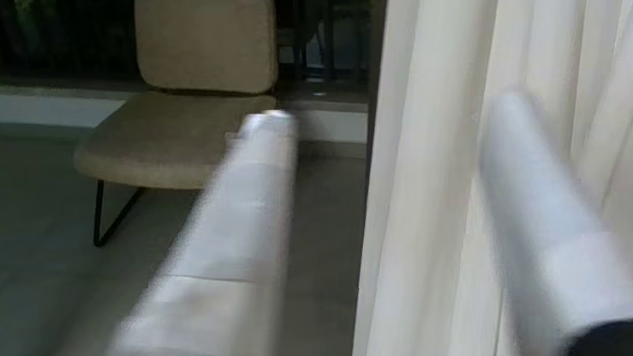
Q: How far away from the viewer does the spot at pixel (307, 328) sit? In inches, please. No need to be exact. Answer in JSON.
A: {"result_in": 66}
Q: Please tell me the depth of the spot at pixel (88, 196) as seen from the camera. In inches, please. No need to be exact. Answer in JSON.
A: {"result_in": 87}
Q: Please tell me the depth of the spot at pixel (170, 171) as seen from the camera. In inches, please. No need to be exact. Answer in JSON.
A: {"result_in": 68}
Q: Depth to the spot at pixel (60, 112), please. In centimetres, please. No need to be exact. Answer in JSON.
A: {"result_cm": 249}
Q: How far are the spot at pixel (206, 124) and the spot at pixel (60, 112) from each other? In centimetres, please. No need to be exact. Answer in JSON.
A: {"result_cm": 97}
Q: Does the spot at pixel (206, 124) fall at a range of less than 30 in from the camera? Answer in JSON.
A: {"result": false}
